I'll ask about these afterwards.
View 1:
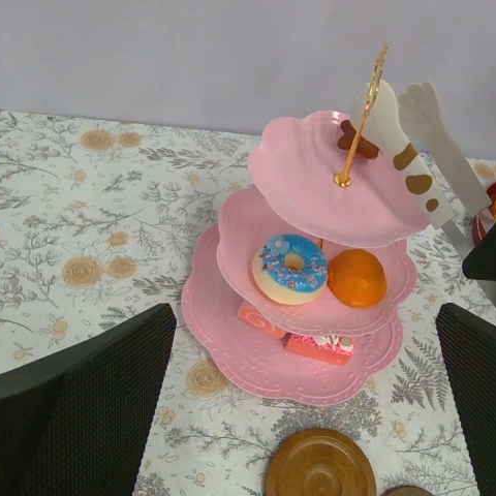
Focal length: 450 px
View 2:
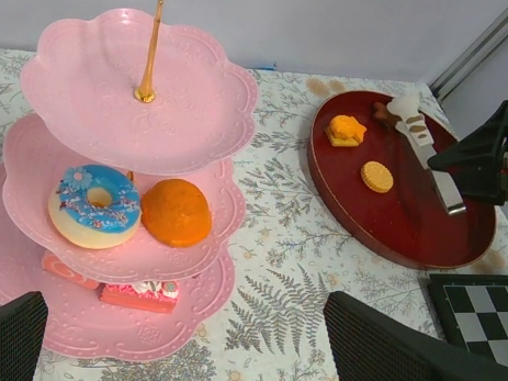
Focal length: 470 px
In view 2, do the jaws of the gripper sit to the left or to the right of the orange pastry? Right
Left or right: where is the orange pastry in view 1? Right
